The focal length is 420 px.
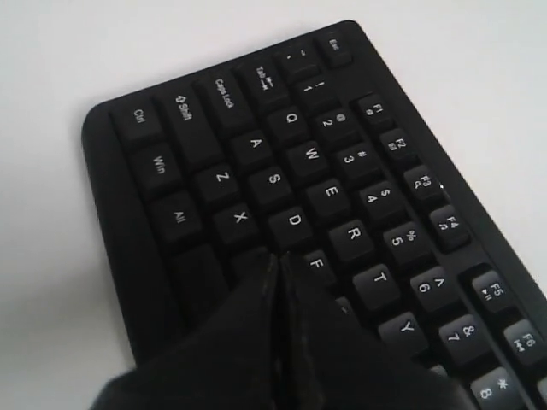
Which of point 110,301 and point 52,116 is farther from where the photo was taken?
point 52,116

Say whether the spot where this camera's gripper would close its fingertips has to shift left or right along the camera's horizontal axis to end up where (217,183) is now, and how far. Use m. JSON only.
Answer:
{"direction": "left", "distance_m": 0.024}

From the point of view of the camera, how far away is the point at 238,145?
6.92 inches

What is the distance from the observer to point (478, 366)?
14.6cm

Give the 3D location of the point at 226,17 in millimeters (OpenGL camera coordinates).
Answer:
(-25, 91, -226)

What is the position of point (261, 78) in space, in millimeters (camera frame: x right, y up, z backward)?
(-5, 50, -190)

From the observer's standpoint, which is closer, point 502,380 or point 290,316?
point 290,316

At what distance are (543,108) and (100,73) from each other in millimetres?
224

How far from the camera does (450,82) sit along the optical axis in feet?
0.727

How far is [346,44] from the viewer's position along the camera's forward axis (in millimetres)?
201

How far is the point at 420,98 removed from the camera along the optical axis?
0.216 metres

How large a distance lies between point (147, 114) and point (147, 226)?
0.164 feet

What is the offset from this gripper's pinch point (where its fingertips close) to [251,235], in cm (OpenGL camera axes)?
(-1.0, 1.6, -4.1)

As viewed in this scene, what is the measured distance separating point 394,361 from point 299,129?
4.99 inches

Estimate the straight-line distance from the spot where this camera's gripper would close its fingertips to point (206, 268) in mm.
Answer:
45

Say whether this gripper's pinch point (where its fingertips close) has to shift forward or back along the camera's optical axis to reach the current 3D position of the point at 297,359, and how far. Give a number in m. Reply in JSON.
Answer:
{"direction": "back", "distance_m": 0.053}

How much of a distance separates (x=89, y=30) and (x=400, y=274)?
189mm

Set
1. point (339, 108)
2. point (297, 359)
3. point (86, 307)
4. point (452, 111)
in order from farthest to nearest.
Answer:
point (452, 111)
point (339, 108)
point (86, 307)
point (297, 359)

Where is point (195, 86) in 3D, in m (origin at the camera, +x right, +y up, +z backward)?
(-0.035, 0.045, -0.189)

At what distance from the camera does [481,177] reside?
202 mm

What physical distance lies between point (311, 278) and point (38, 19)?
203 mm

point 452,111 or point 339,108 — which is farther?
point 452,111

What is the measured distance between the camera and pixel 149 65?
211 millimetres

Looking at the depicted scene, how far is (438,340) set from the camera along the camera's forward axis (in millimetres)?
149

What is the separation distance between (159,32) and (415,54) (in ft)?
0.445

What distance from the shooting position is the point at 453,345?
0.484 feet

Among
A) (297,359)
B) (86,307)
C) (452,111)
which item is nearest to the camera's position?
(297,359)
